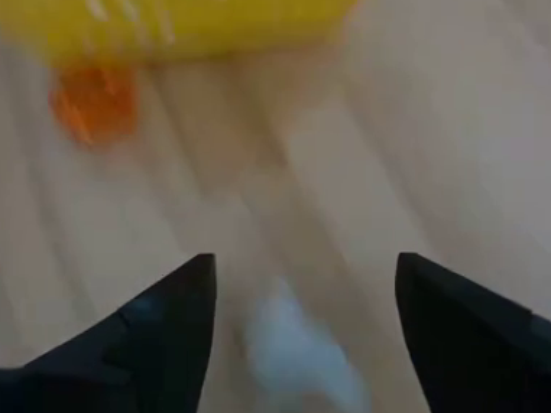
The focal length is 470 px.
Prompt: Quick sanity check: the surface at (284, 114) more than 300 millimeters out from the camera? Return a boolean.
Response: false

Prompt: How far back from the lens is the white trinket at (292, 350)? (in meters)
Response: I'd estimate 0.12 meters.

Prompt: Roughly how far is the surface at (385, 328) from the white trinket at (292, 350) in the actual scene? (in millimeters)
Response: 24 millimeters or so.

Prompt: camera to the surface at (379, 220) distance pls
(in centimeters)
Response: Roughly 13 centimeters from the viewpoint.

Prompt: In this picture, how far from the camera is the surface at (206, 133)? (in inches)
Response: Roughly 5 inches.

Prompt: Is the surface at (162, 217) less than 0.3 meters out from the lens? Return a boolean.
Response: true

